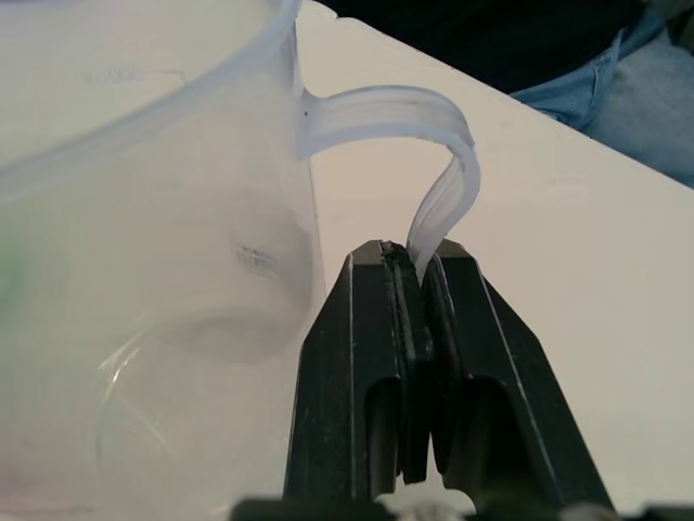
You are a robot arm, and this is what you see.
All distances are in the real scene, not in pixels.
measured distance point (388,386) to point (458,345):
1.1 centimetres
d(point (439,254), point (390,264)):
0.8 centimetres
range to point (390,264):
7.2 centimetres
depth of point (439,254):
7.1 centimetres
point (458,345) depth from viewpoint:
5.8 centimetres
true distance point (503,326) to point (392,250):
2.3 centimetres
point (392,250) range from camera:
7.6 centimetres
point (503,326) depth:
6.1 centimetres
